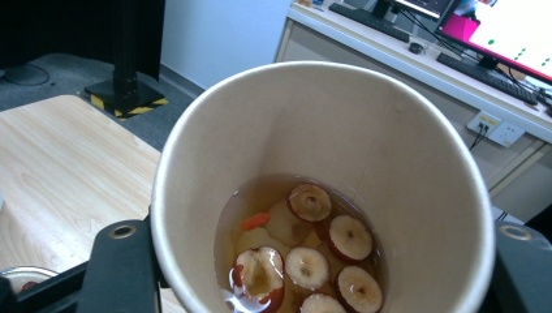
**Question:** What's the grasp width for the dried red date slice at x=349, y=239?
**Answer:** 2.2 centimetres.

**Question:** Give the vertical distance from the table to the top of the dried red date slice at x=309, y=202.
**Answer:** 29.8 centimetres.

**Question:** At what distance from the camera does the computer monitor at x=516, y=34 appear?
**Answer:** 126.9 centimetres.

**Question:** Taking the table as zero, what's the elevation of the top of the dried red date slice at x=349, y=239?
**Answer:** 29.6 centimetres.

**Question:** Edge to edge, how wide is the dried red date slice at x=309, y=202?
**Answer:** 2.3 centimetres.

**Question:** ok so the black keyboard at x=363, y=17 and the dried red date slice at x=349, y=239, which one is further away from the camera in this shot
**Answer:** The black keyboard.

